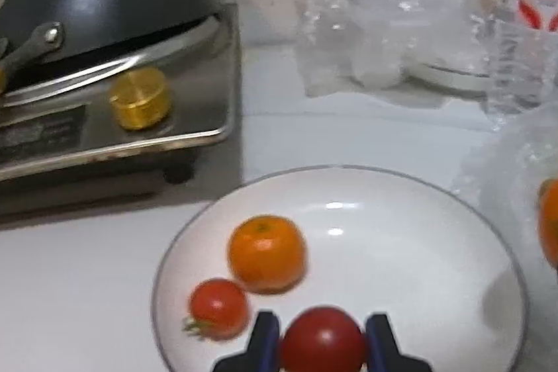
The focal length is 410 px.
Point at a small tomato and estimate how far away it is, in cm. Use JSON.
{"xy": [218, 308], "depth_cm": 17.4}
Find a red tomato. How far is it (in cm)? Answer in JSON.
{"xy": [323, 357], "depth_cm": 10.7}
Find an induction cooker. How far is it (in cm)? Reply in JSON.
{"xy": [111, 129], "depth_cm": 23.1}
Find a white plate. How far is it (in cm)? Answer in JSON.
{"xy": [389, 222], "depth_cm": 24.0}
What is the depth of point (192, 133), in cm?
23.0
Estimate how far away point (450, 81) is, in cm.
41.6
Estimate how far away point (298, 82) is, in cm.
46.2
